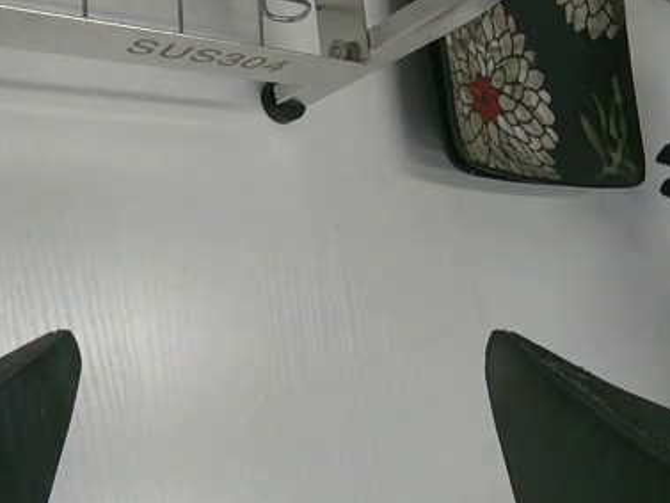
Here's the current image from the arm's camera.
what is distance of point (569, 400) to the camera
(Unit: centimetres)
10.8cm
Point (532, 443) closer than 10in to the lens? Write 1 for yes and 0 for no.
1
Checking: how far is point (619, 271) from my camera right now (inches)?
20.8in
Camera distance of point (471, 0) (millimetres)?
254mm
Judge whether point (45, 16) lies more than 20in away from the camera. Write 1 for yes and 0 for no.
0
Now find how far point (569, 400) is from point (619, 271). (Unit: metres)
0.456m
